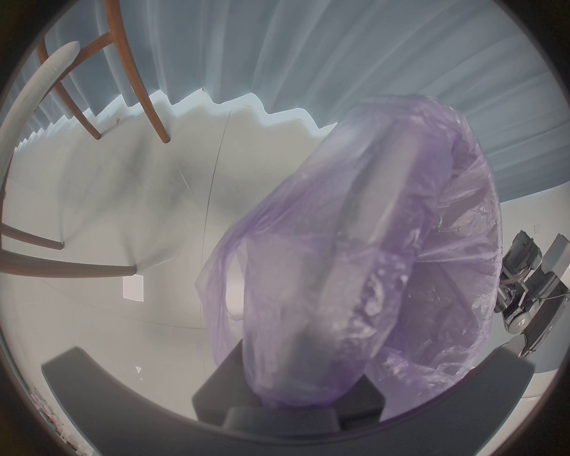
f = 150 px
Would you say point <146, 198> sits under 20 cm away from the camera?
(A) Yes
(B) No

(B)

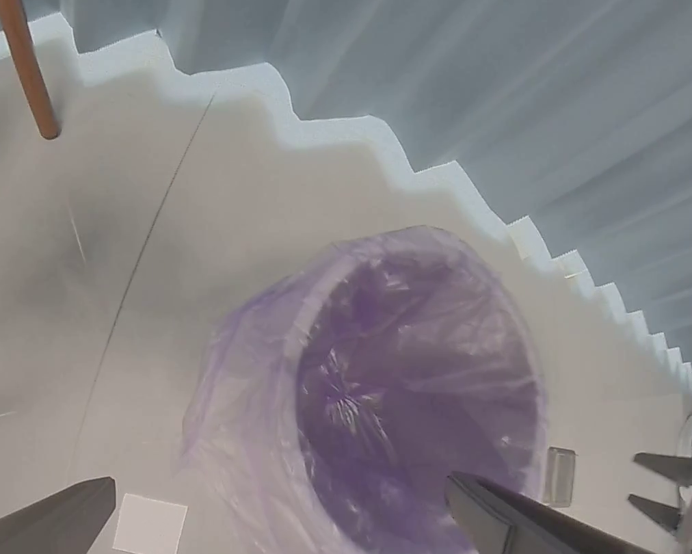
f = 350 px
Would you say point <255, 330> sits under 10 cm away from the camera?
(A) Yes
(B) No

(B)

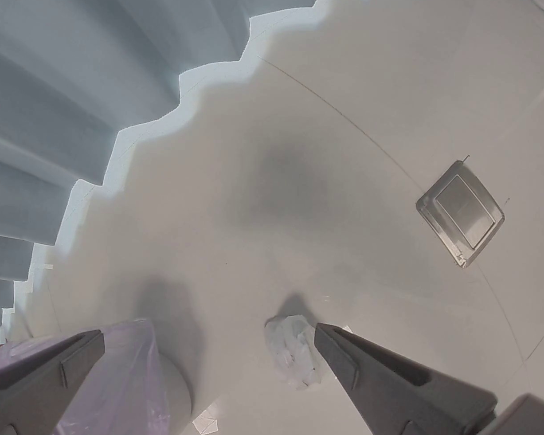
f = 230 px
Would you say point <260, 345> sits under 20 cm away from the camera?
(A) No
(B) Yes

(A)

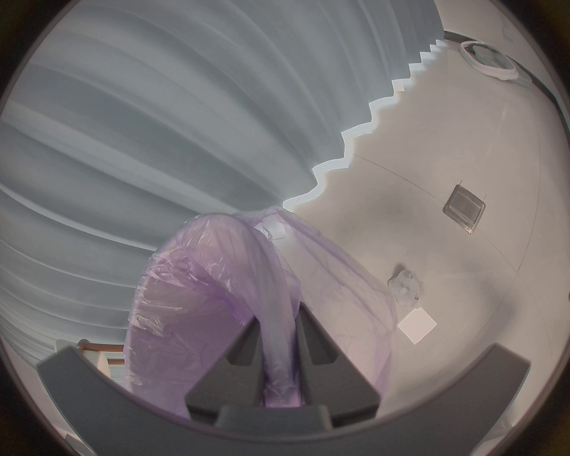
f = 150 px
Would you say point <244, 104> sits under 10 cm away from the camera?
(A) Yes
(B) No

(B)

